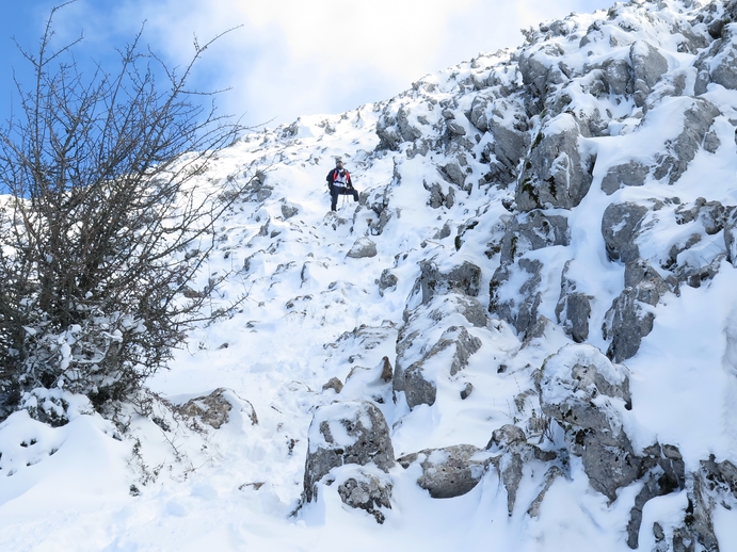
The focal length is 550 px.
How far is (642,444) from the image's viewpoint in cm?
351

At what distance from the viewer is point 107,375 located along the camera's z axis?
16.9ft

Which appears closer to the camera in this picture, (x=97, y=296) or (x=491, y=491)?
(x=491, y=491)

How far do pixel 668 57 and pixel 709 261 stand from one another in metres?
9.75

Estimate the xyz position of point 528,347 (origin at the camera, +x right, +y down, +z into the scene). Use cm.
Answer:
(194, 87, 671)

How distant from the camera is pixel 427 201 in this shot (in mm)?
17120

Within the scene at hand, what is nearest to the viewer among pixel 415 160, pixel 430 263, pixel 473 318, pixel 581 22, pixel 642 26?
pixel 473 318

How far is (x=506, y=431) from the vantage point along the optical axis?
448 centimetres

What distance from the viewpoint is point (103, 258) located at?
5189mm

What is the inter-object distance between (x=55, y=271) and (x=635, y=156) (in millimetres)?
7502

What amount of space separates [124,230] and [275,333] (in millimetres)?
5359

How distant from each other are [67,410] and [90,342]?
0.62 metres

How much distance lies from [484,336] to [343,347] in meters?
2.89

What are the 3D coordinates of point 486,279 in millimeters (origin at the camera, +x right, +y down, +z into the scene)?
(1896, 55, 8837)

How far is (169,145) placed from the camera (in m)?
5.31

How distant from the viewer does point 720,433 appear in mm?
3428

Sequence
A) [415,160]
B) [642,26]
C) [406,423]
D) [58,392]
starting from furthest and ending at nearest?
[415,160], [642,26], [406,423], [58,392]

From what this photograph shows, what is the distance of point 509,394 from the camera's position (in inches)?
238

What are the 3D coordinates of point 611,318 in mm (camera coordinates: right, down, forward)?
(2586, 445, 5917)

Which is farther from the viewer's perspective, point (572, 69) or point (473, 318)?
point (572, 69)

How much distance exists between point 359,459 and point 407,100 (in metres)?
30.3

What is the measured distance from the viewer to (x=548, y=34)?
2185 centimetres

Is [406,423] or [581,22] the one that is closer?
[406,423]
